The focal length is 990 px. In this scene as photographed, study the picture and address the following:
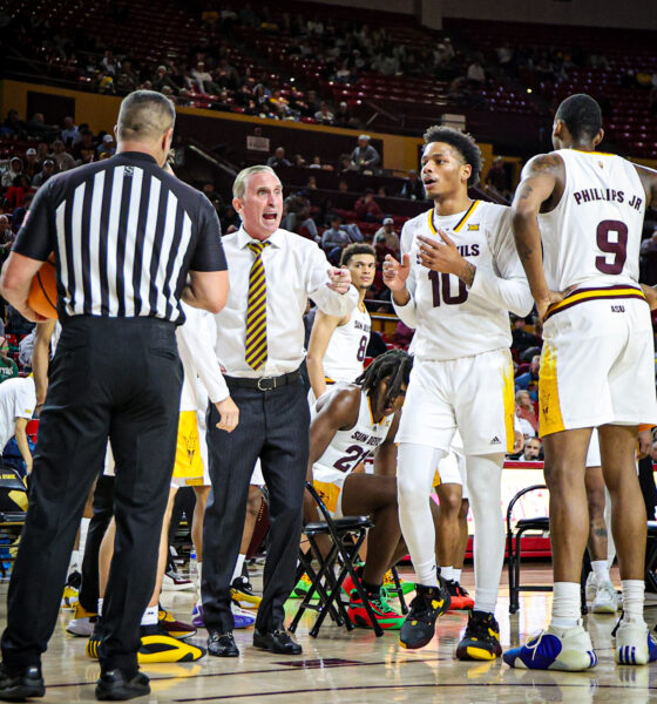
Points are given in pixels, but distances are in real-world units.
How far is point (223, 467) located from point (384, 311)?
11584mm

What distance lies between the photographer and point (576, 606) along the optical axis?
3.83 meters

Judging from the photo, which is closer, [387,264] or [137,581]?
[137,581]

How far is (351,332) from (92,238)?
4.20 m

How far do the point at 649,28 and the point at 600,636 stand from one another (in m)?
27.1

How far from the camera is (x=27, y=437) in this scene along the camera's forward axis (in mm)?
8156

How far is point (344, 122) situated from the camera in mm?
23719

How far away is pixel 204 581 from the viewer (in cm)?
430

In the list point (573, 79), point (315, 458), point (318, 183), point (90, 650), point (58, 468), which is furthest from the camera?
point (573, 79)

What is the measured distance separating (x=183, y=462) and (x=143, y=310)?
6.38ft

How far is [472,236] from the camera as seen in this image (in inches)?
177

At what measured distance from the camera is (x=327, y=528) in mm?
5043

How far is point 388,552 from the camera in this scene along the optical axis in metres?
5.22

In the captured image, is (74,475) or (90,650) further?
(90,650)

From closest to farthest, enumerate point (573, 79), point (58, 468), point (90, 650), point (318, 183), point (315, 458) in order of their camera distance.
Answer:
point (58, 468) < point (90, 650) < point (315, 458) < point (318, 183) < point (573, 79)

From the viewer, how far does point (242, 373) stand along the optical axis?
4.50 metres

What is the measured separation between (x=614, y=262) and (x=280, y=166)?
17189 mm

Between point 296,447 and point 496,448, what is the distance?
2.95 feet

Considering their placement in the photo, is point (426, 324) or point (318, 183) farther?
point (318, 183)

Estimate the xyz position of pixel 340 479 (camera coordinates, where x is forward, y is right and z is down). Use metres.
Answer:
(5.60, 0.07, 0.72)

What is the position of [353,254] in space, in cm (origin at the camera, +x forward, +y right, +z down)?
(715, 18, -71)

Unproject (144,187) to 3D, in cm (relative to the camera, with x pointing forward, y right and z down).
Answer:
(327, -61, -55)

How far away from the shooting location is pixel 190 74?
2281 cm
